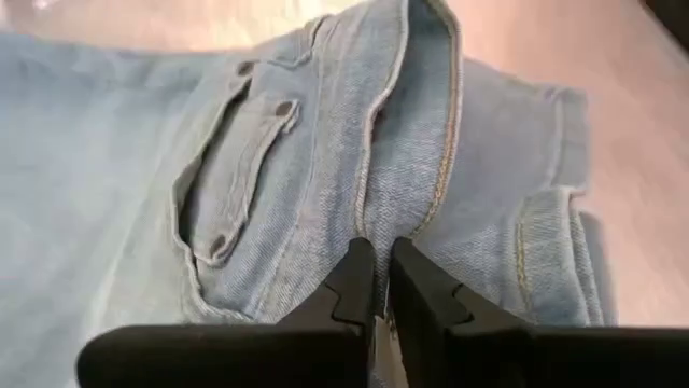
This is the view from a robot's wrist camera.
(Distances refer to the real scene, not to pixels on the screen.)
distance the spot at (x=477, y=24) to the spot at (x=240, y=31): 19.8cm
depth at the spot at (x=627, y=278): 20.7cm
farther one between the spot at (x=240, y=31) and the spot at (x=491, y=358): the spot at (x=240, y=31)
